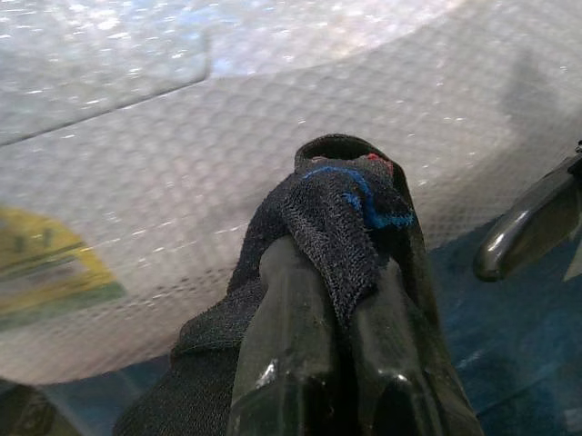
Tell me how far it is between point 57,337 and the dark sock @ 336,219. Use a full sentence.
Answer: The distance separating point 57,337 and the dark sock @ 336,219 is roughly 221 millimeters.
Please estimate how far point 446,113 lies from point 348,84. Use a full sentence.
Answer: Taking depth into account, point 446,113 and point 348,84 are 63 millimeters apart.
Which is nearer in depth, the dark sock @ 336,219 or point 57,337? Use a full sentence.
Answer: Checking the dark sock @ 336,219 against point 57,337, the one with less depth is the dark sock @ 336,219.
Please give distance of point 528,195 from point 501,327. Use a full sentence.
Answer: Point 501,327 lies at a distance from point 528,195 of about 211 millimeters.
